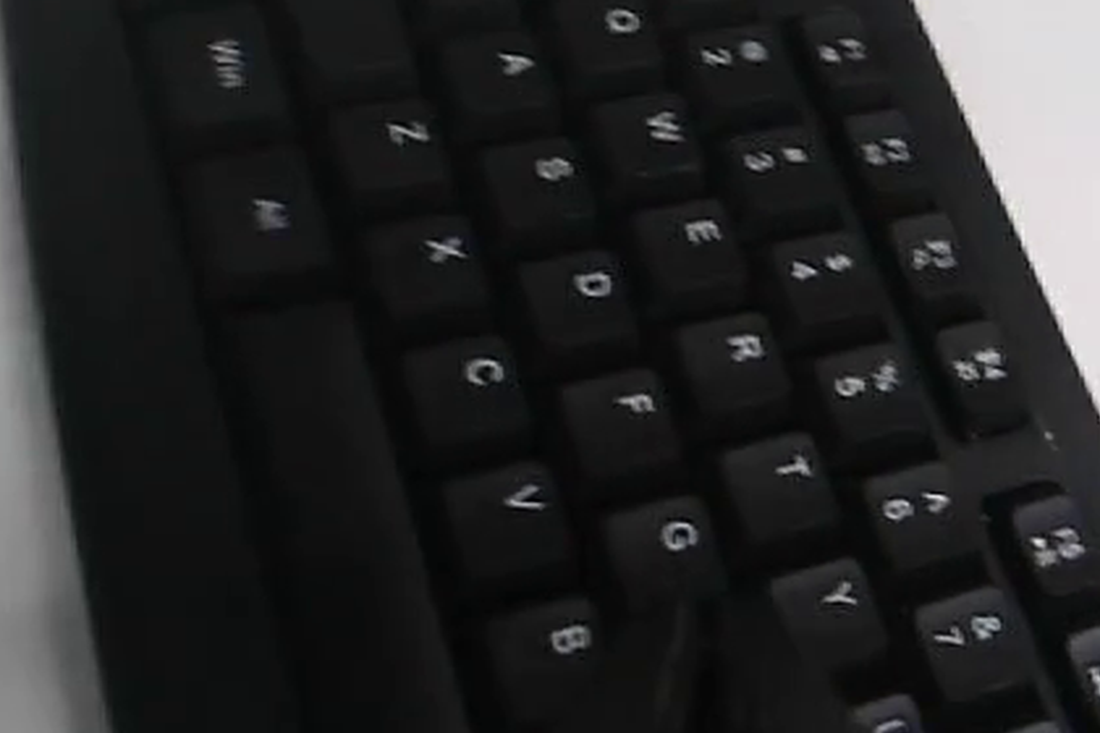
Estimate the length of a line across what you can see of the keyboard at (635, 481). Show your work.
Real size ≈ 14.6 cm
Edges: (82, 553), (1097, 422)
Size in pixels = √((1097 − 82)² + (553 − 422)²) = 1023 px
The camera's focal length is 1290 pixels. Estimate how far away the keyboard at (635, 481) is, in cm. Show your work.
Depth = focal length × real size ÷ size in pixels = 1290 × 14.6 ÷ 1023 = 18.4 cm
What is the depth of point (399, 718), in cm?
15.9
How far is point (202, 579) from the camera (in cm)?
16.2
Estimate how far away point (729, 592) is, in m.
0.177
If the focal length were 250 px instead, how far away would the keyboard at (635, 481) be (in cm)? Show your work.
Depth = focal length × real size ÷ size in pixels = 250 × 14.6 ÷ 1023 = 3.6 cm
